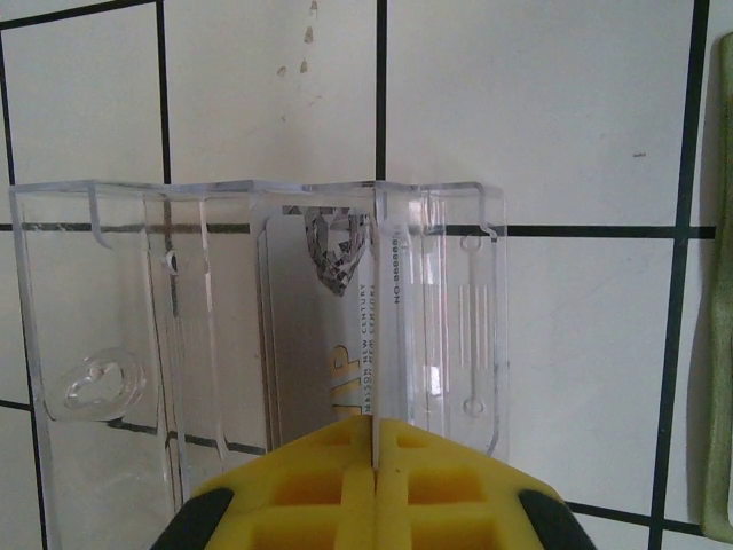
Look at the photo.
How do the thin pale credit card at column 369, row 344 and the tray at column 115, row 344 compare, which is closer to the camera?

thin pale credit card

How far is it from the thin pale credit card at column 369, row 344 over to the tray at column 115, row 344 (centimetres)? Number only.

15

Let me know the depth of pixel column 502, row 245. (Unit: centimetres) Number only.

16

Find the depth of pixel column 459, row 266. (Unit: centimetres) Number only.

16

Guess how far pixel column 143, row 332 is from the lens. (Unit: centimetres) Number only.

22

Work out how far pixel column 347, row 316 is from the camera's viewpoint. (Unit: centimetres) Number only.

13

